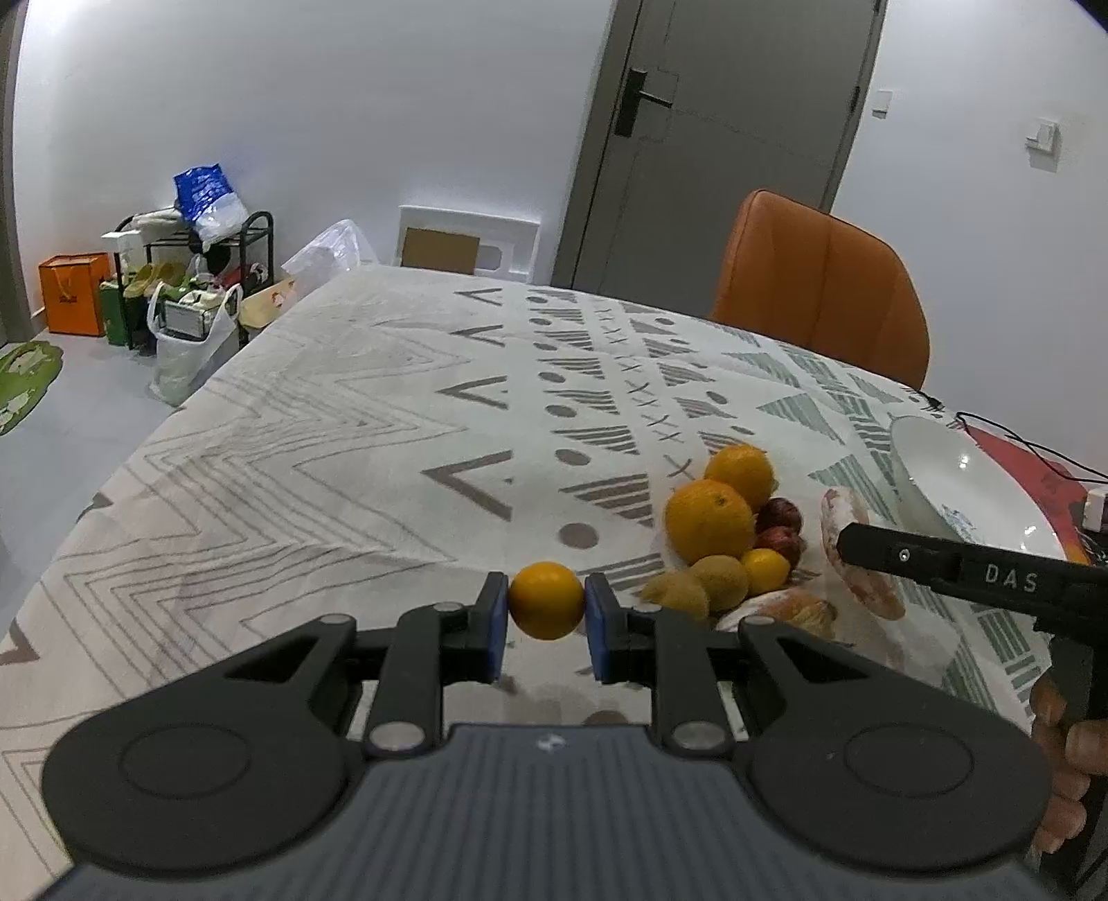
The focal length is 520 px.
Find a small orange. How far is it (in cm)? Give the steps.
Pixel: (544, 595)
Edges: (546, 561), (546, 640)
Size in the image = 640 - 561 = 79 px
True size ≈ 2.2 cm
Depth = focal length * true size / size in the image = 520 * 2.2 / 79 = 14.5 cm
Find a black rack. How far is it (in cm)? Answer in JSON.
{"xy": [251, 233], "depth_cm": 141.4}
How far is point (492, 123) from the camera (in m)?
1.33
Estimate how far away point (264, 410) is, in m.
0.25
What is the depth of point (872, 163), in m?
1.21
